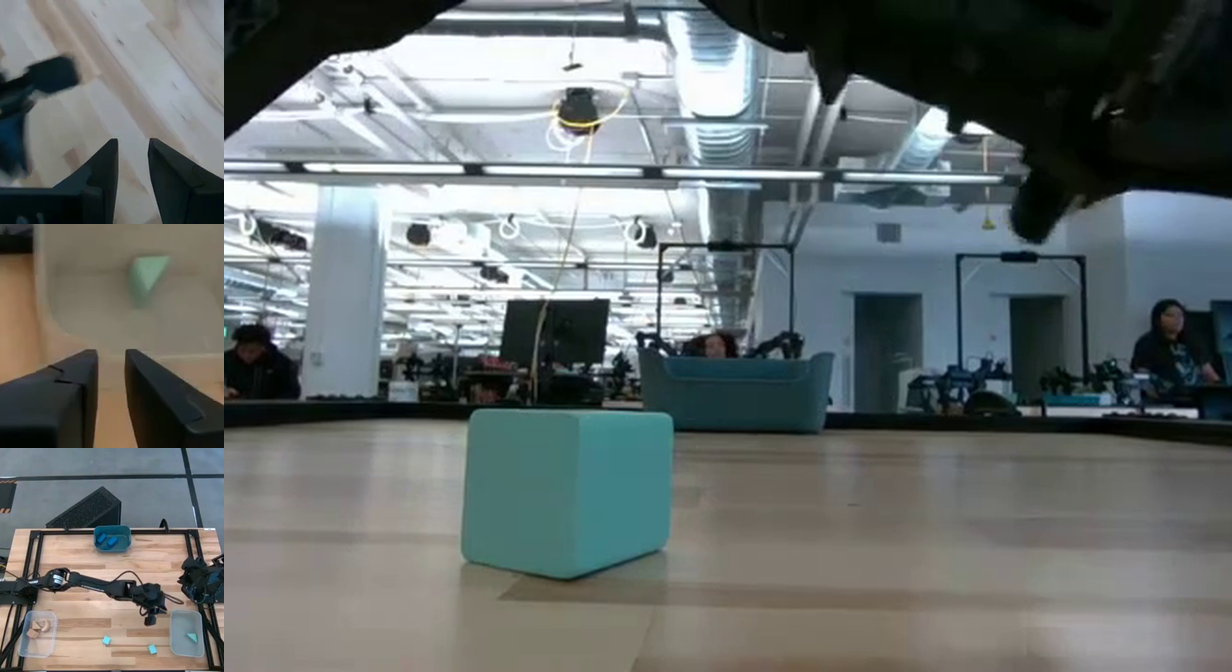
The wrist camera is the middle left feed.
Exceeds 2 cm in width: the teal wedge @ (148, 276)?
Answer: Yes.
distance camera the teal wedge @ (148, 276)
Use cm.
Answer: 28.3 cm.
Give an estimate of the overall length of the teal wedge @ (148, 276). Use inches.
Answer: 1.7 in.
